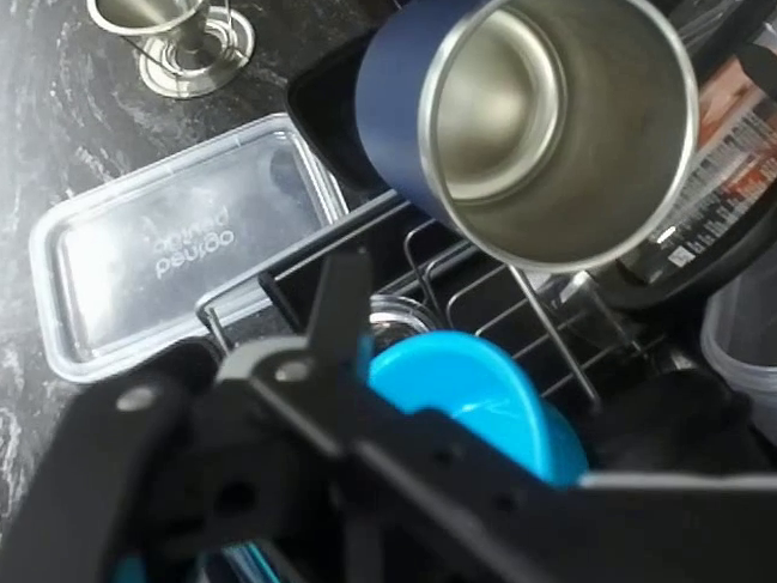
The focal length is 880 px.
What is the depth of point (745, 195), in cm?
39.2
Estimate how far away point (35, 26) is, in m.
0.778
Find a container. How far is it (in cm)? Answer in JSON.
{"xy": [172, 230], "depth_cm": 62.9}
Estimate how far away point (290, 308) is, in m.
0.428
